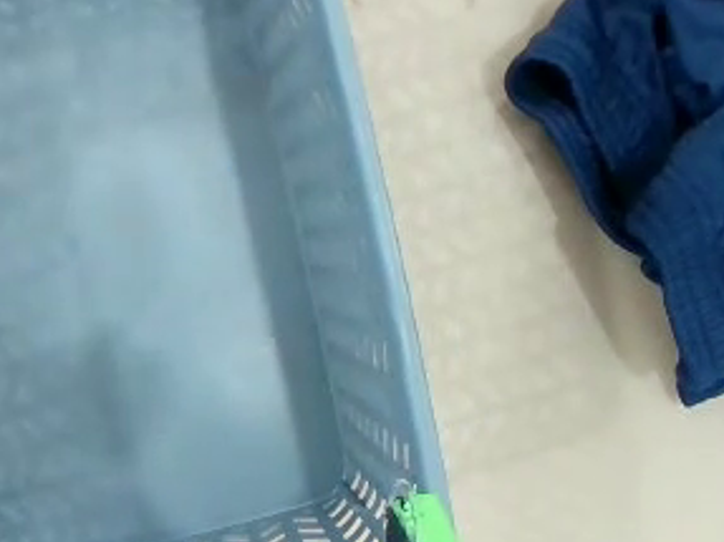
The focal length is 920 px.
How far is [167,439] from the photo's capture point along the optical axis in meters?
0.39

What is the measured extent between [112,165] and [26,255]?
0.177ft

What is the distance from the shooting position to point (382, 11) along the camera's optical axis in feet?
1.32

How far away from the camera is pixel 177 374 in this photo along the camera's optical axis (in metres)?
0.39

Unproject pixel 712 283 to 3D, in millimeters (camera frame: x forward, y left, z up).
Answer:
(376, -152, -5)

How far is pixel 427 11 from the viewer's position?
16.03 inches

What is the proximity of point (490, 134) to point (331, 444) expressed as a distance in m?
0.16

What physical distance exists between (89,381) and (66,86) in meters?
0.13

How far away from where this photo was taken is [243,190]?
0.39 m

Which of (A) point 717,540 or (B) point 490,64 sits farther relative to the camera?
(A) point 717,540

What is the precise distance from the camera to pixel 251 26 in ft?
1.26

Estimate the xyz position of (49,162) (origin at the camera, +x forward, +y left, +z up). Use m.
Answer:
(0.371, 0.132, 0.047)

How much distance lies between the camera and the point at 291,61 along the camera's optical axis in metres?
0.33

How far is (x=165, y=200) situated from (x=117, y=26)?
7.9cm

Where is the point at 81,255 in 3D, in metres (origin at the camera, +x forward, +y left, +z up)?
(0.376, 0.119, 0.007)

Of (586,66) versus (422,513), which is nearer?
(422,513)

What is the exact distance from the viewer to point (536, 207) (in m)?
0.42

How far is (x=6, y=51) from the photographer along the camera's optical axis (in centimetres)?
36.4

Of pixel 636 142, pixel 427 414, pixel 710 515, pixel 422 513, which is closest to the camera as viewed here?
pixel 422 513

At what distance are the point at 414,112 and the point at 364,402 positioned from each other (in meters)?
0.14

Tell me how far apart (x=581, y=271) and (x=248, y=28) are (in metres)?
0.19

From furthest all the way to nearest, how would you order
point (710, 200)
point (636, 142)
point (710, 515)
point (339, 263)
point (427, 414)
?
point (710, 515) > point (636, 142) > point (710, 200) > point (339, 263) > point (427, 414)

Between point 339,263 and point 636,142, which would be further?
point 636,142
